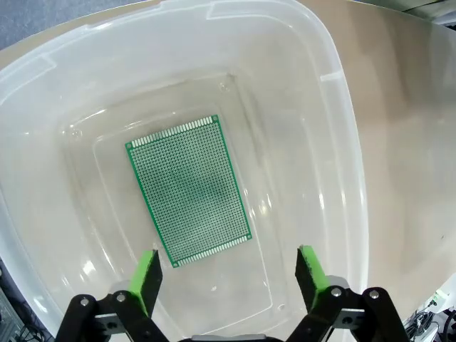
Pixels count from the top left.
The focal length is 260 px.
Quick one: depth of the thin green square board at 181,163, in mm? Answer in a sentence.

Relative to the camera, the thin green square board at 181,163 sits at a depth of 209 mm.

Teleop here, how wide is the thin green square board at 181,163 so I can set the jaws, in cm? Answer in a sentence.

The width of the thin green square board at 181,163 is 7.9 cm.

